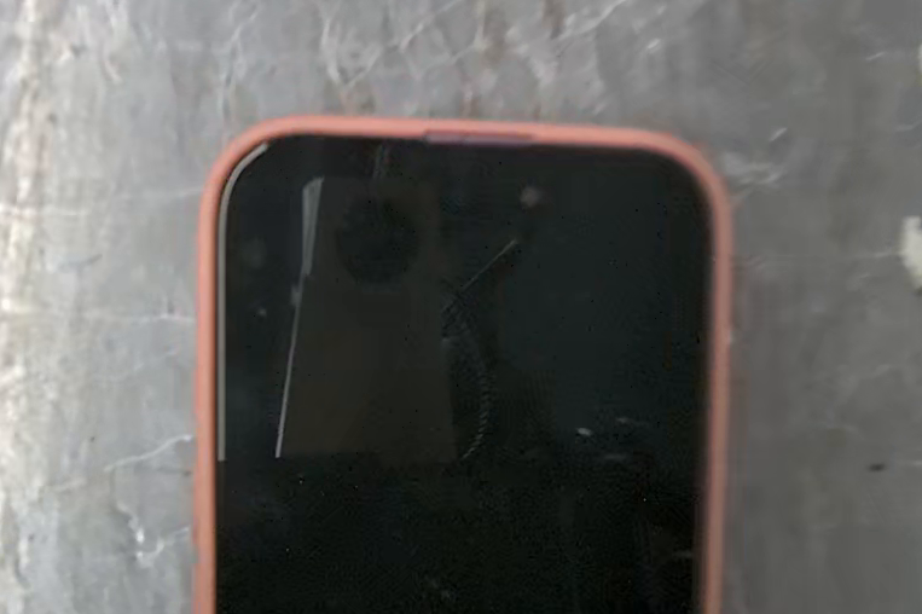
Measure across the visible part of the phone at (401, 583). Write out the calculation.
Real span ≈ 8.1 cm
Opposite edges: (196, 581), (719, 587)
Span in the image = √((719 − 196)² + (587 − 581)²) = 523 px
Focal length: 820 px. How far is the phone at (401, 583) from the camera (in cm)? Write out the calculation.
Distance = focal length × real span / span in the image = 820 × 8.1 / 523 = 12.7 cm
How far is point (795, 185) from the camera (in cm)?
13.4
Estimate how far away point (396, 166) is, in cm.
11.7
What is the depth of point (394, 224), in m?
0.118
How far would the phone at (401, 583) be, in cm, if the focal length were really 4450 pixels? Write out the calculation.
Distance = focal length × real span / span in the image = 4450 × 8.1 / 523 = 68.9 cm
